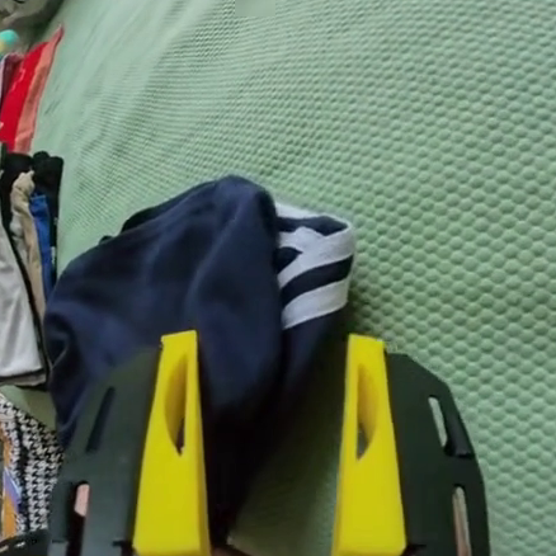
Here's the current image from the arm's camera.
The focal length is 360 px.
sensor-to-pixel [315, 399] distance: 20 cm
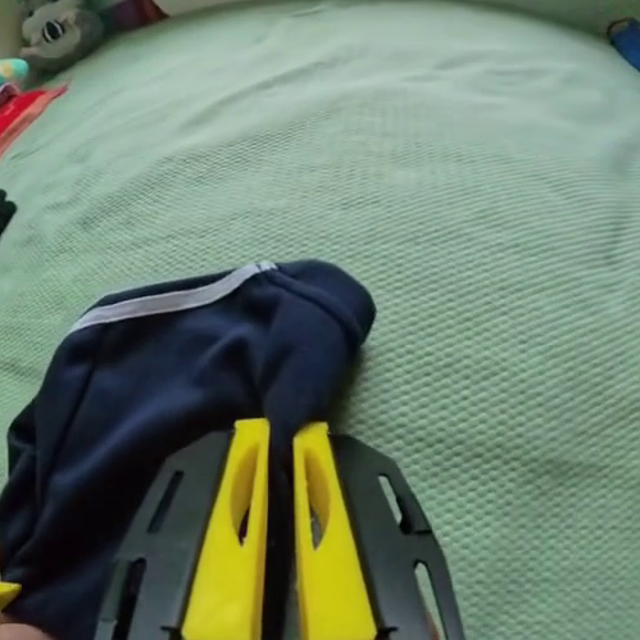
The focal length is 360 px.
sensor-to-pixel [547, 240] distance: 28 cm
